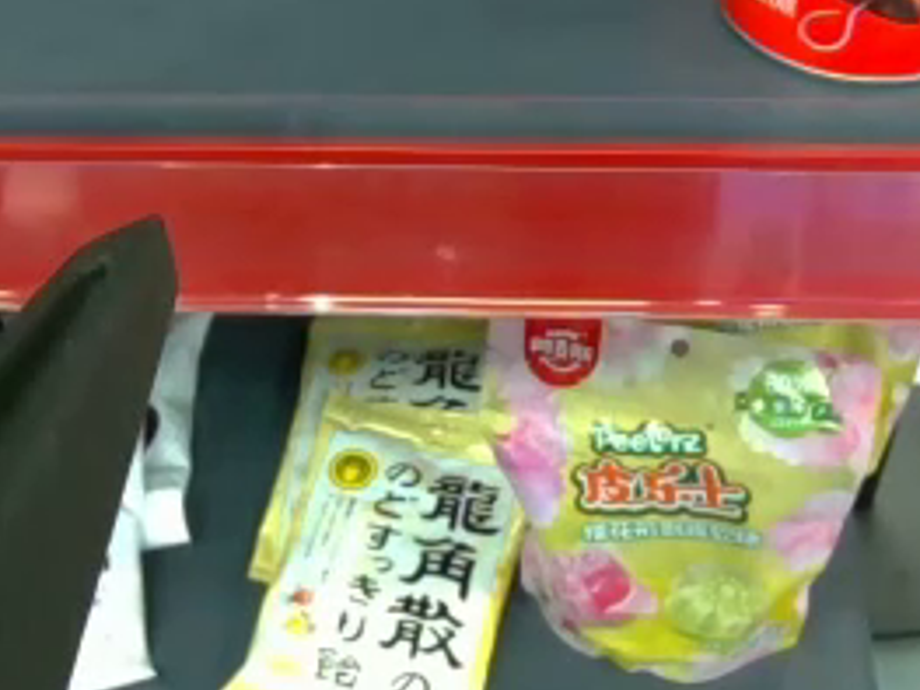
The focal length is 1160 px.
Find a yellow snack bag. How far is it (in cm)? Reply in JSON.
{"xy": [683, 450], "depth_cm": 50.2}
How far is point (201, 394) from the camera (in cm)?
72.5
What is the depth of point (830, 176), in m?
0.246
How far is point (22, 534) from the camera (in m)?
0.088
